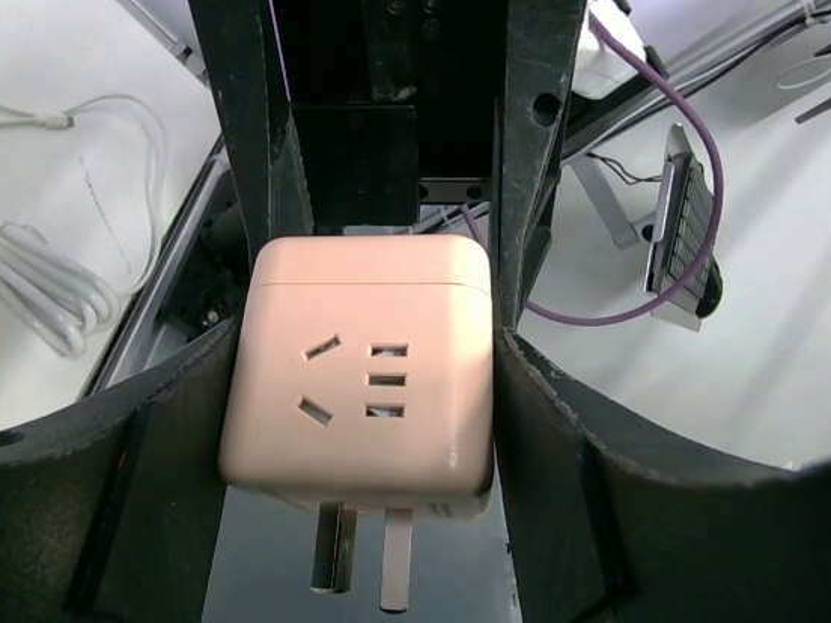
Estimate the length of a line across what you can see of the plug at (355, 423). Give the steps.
Real size ≈ 5.4 cm
Edge pixels: (224, 425), (489, 422)
Size in pixels = √((489 - 224)² + (425 - 422)²) = 265 px
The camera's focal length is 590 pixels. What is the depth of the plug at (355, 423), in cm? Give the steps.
Depth = focal length × real size / size in pixels = 590 × 5.4 / 265 = 12.0 cm
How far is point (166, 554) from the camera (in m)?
0.095
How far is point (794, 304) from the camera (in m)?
1.048
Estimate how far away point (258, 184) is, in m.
0.164
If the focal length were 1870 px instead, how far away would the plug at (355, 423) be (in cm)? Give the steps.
Depth = focal length × real size / size in pixels = 1870 × 5.4 / 265 = 38.1 cm
